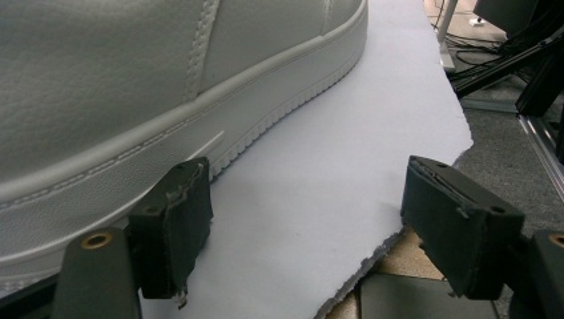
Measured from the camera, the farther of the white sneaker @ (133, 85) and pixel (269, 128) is pixel (269, 128).
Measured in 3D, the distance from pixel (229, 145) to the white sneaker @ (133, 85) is 46mm.
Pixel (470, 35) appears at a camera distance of 1630mm.
